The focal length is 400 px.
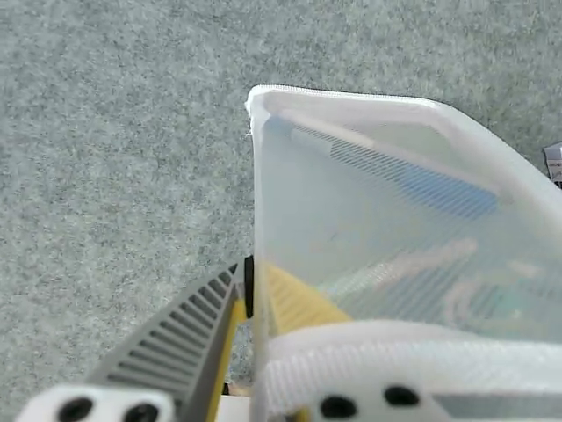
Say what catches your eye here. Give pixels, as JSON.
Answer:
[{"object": "clear pouch", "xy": [369, 203]}]

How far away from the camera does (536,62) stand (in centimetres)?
28.1

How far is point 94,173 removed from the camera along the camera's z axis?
283 mm

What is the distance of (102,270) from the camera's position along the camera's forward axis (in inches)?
11.10

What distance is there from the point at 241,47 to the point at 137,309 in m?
0.201

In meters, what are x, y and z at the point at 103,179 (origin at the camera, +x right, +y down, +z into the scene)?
(-0.125, -0.024, 0.283)

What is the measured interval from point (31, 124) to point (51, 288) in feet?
0.387

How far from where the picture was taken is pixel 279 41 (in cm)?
28.6

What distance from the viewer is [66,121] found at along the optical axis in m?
0.285

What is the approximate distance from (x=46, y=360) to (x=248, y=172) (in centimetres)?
19.4

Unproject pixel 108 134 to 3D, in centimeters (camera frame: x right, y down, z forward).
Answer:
(-12.2, -5.6, 28.4)

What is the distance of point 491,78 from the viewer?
28.1cm

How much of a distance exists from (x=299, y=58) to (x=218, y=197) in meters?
0.116

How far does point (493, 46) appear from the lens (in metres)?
0.281

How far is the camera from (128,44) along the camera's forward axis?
0.284 m
